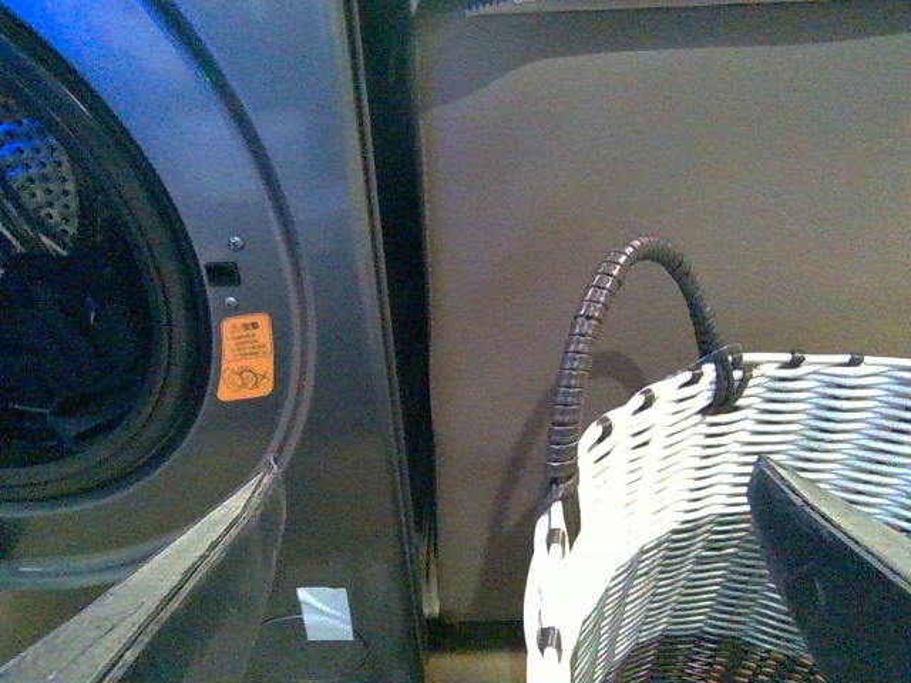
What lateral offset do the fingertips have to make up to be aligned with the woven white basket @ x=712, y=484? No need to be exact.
Right 6 inches
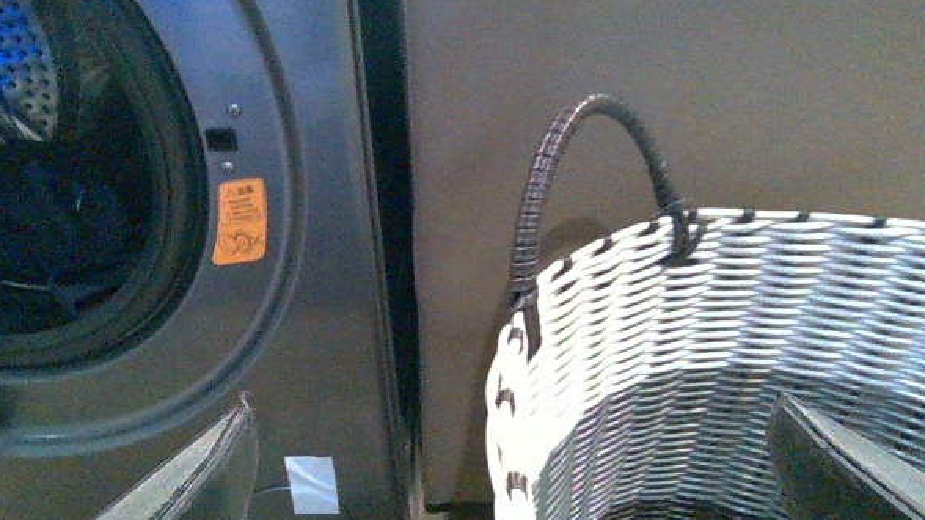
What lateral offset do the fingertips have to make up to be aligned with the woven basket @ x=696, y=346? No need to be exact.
Right 6 inches
